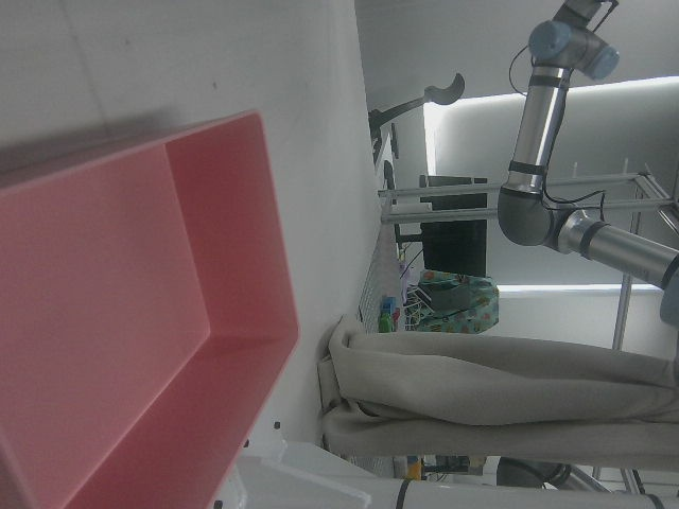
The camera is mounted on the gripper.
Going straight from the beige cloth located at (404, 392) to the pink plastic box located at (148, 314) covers 22 inches.
